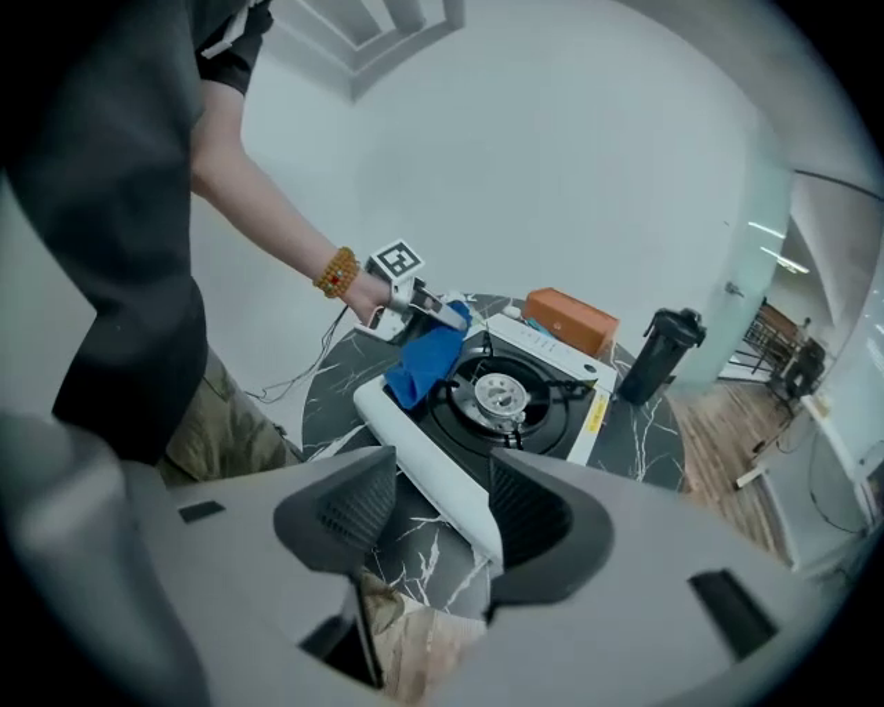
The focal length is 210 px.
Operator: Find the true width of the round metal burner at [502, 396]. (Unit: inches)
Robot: 2.7 inches.
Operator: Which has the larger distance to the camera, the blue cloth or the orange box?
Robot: The orange box.
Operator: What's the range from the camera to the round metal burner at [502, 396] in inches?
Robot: 10.1 inches.
